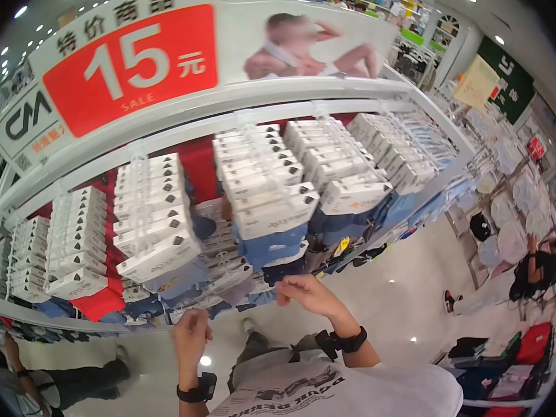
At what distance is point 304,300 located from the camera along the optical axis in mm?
347

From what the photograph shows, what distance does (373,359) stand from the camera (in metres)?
0.316

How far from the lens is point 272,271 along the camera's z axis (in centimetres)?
58.3

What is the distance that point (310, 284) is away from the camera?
36.7 cm

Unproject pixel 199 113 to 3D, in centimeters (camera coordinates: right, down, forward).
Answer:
(-14.1, -17.3, 34.1)

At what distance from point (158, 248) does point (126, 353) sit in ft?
5.159

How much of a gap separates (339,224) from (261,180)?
0.167 meters

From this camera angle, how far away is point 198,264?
1.099ft

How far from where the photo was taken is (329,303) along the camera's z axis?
347mm

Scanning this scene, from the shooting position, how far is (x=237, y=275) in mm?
488

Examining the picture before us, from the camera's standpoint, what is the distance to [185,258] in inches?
11.63

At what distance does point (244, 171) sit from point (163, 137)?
150 mm

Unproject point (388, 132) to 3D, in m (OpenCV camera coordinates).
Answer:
(0.258, -0.180, 0.431)

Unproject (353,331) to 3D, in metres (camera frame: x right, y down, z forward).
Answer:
(0.145, 0.231, 0.336)

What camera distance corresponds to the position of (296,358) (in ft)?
1.469

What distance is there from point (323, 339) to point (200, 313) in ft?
0.825
